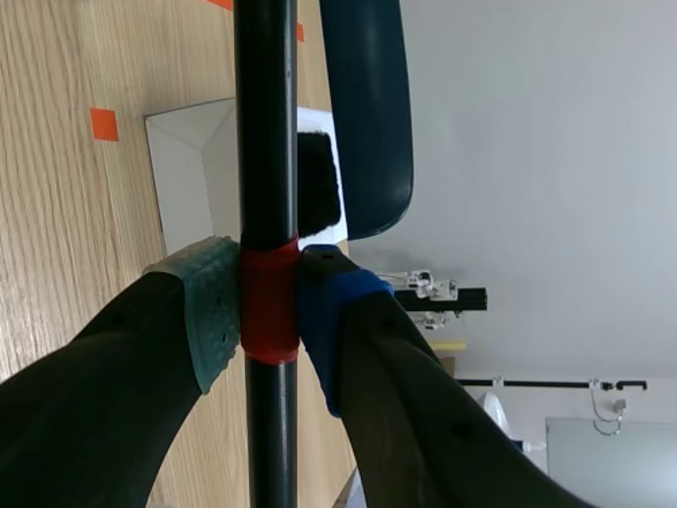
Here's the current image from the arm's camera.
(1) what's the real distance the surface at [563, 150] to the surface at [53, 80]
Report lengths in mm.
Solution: Around 1549 mm, point to point.
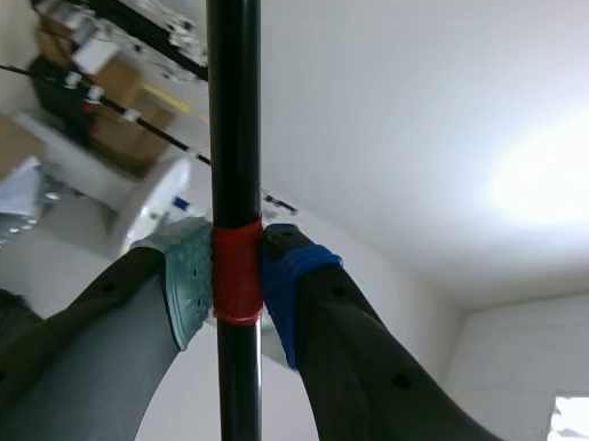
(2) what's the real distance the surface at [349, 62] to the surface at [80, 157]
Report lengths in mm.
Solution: Around 1327 mm, point to point.
